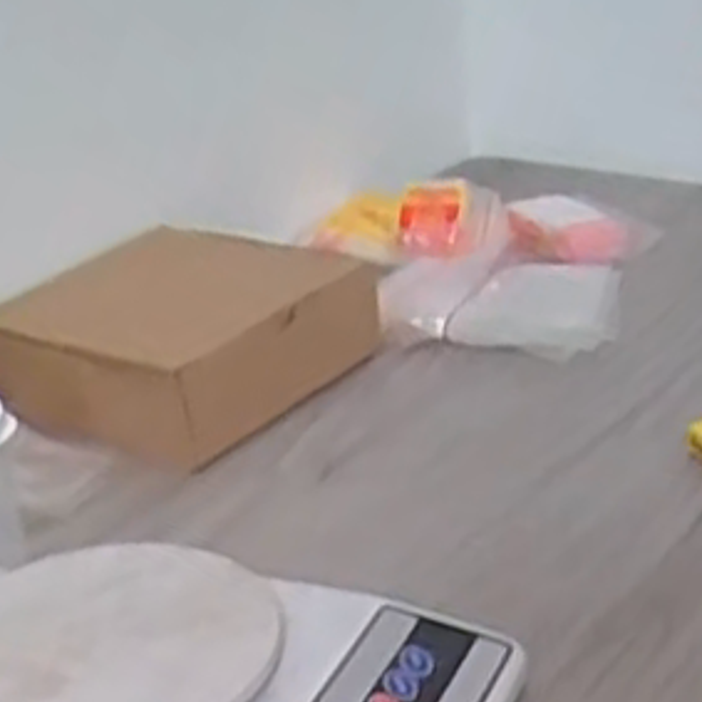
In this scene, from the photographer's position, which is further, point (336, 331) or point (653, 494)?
point (336, 331)

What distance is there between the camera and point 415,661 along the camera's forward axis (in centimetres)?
53.3

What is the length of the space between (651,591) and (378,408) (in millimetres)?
198

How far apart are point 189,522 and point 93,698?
0.18 m

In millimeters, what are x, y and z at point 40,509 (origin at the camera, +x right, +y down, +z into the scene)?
(-144, 74, 682)

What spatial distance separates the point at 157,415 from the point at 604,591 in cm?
25.8

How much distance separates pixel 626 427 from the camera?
716mm

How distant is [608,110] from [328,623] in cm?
54.3

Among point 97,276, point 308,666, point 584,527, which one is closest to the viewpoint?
point 308,666

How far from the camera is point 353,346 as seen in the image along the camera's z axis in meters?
0.81

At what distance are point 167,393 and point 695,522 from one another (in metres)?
0.27

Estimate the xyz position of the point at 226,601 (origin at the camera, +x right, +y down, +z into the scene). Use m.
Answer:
(-0.047, 0.095, 0.552)

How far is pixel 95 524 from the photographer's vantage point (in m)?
0.67

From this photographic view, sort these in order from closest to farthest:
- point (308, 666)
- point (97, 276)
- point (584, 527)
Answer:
1. point (308, 666)
2. point (584, 527)
3. point (97, 276)

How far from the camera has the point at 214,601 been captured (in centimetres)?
55.1

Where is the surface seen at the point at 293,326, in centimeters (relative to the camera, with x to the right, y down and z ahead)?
(-2.9, -1.2, 74.6)

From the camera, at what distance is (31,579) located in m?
0.58

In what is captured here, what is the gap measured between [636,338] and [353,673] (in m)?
0.34

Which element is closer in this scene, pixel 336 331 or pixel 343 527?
pixel 343 527

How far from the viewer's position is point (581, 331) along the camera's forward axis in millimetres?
804

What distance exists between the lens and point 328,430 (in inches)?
28.36

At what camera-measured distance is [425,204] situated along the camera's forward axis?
3.073ft
